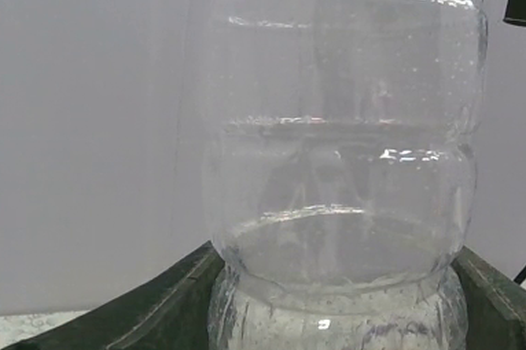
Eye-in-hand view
Q1. Determine the left-right offset of the bottle seen at (378, 334) from the fingertips. I need it in cm. Tell me briefly.
A1. About 0.8 centimetres right.

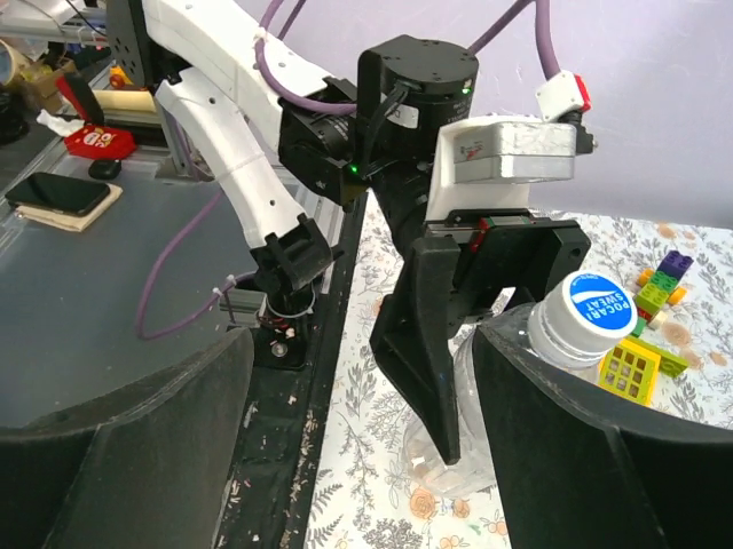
Q2. Determine the left-right offset of the blue label from the fingertips. I need it in cm. Tell me briefly.
A2. About 8.6 centimetres right.

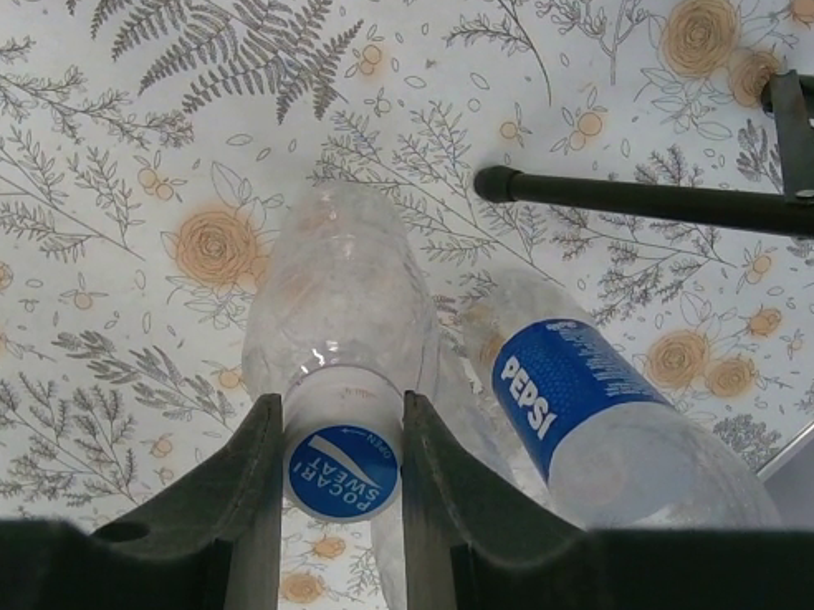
Q3. Determine the left-right offset of the bottle seen at (624, 463) from the fingertips. I need it in cm. Tell me briefly.
A3. About 9.1 centimetres right.

